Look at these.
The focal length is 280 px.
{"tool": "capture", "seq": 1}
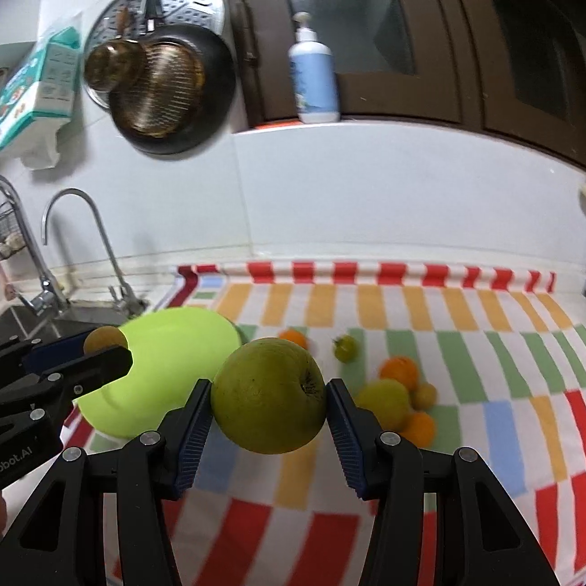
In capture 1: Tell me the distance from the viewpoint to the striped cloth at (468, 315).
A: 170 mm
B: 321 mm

B

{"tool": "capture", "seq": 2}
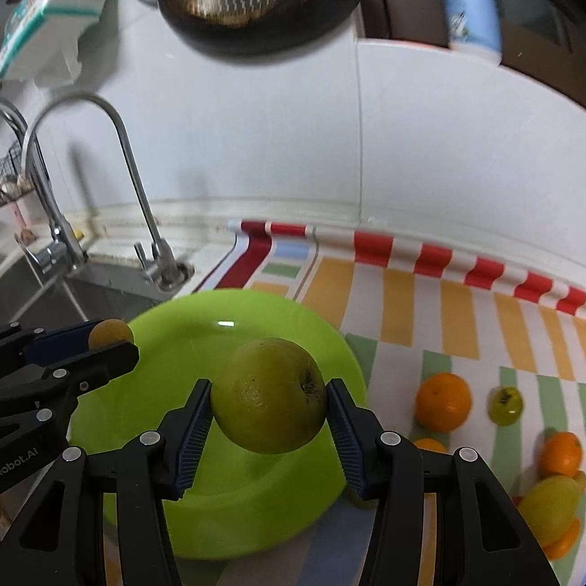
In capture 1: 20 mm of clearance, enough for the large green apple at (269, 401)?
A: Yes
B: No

B

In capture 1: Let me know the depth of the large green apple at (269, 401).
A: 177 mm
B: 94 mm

B

